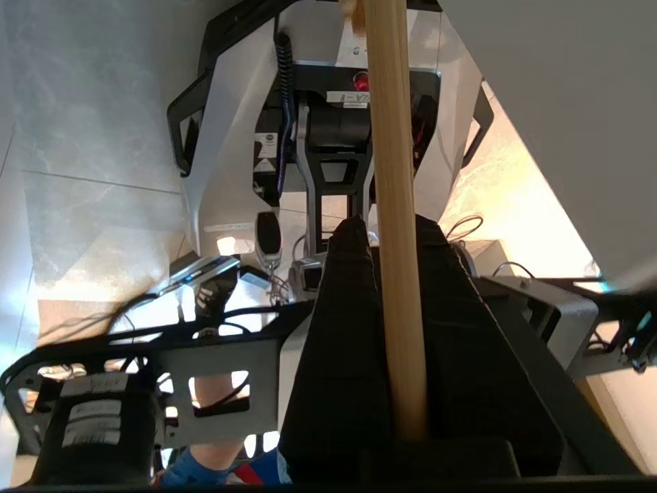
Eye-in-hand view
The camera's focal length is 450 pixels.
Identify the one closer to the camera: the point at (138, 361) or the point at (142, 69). Pretty sure it's the point at (138, 361).
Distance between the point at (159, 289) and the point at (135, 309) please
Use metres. ~0.139 m
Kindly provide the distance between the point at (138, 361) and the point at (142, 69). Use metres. Roughly 0.667 m.
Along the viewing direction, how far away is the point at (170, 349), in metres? Looks like 0.389 m.
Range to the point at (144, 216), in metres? The depth is 1.175 m.
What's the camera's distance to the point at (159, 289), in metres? It's 1.430 m away.
